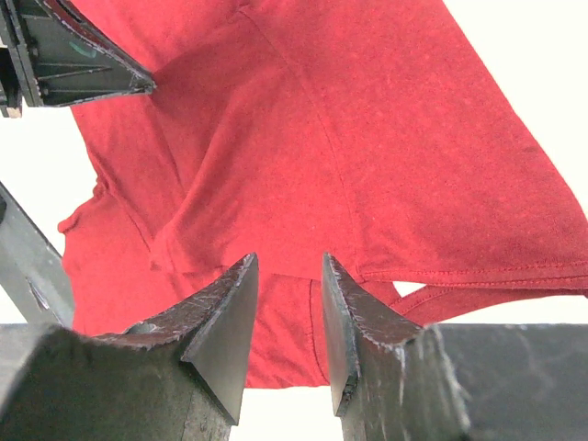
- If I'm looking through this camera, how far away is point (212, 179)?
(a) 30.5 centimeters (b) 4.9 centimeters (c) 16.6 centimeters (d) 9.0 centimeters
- (a)
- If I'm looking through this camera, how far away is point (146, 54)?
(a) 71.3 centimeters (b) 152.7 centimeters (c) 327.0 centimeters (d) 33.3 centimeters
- (d)
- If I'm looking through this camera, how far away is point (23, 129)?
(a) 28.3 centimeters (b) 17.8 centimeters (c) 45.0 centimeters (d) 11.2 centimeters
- (c)
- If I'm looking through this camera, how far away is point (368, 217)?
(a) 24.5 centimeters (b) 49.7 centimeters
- (a)
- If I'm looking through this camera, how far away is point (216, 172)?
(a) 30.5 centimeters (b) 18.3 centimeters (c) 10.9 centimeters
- (a)
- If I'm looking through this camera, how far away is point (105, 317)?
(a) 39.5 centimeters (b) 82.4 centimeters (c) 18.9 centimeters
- (a)
